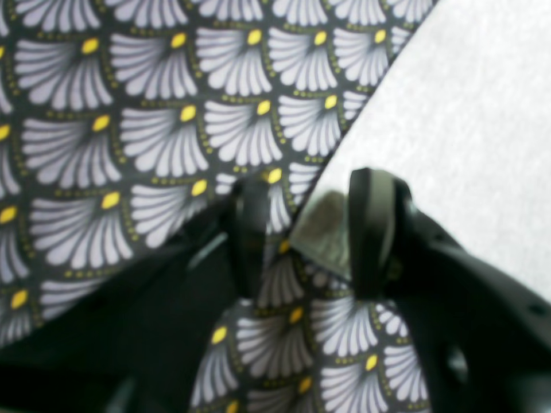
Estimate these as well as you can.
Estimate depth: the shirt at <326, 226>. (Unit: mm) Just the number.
122
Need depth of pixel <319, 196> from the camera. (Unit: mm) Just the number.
123
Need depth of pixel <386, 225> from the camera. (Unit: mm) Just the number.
83
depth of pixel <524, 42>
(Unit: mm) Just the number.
145
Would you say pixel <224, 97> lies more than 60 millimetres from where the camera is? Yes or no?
yes
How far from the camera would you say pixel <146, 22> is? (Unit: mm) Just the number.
118
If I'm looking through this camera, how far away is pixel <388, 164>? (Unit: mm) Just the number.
128
